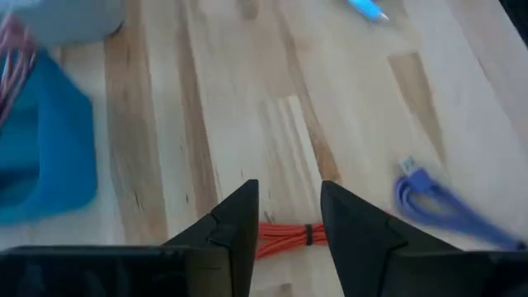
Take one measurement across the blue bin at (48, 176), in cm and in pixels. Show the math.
Physical size ≈ 12.2 cm
Edges: (48, 55), (48, 215)
Size in pixels = 215 - 55 = 160 px
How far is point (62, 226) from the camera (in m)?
0.220
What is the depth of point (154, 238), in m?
0.215
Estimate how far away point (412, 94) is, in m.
0.244
